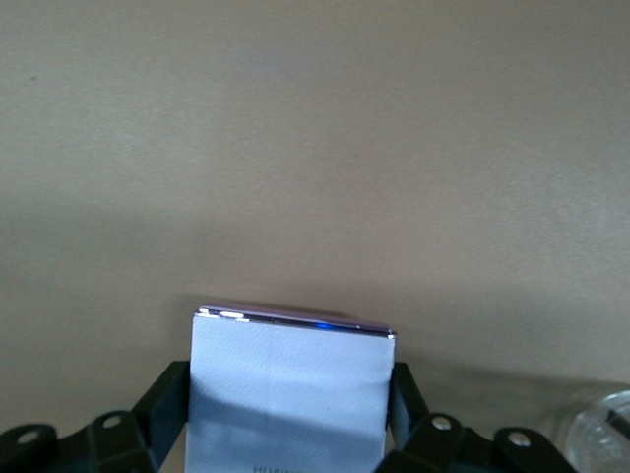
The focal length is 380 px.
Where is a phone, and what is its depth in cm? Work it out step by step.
Pixel: (289, 384)
Edges: (190, 386), (386, 397)
Span in the image = √((386 - 190)² + (397 - 386)²) = 196 px
True span ≈ 7.2 cm
Distance from the camera = focal length · true span / span in the image = 380 · 7.2 / 196 = 14.0 cm
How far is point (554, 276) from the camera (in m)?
0.161
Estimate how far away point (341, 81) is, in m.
0.159
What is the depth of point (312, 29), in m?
0.158
